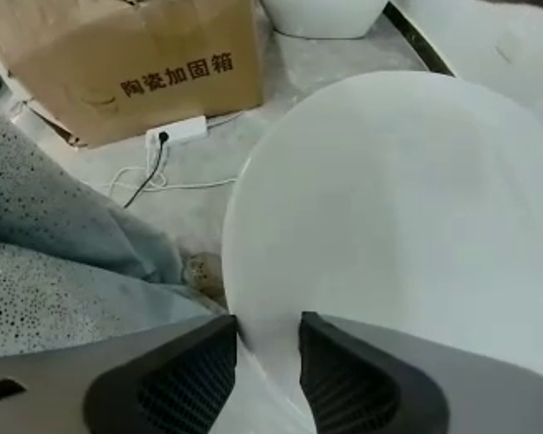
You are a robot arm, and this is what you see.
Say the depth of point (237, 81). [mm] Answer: ~712 mm
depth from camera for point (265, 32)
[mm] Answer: ~1033 mm
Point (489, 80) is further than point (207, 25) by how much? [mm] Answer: ~83 mm
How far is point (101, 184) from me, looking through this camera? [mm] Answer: ~760 mm
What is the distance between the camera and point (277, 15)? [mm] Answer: ~925 mm
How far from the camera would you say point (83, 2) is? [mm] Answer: ~391 mm
